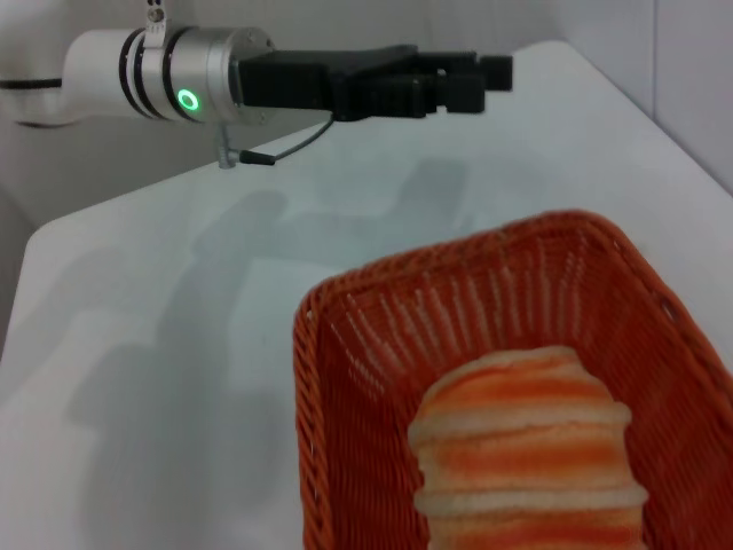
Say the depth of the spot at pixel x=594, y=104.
74.4 centimeters.
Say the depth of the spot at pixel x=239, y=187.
80.2 centimeters.
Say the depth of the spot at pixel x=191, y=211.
79.2 centimeters.
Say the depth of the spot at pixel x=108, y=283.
73.5 centimeters.
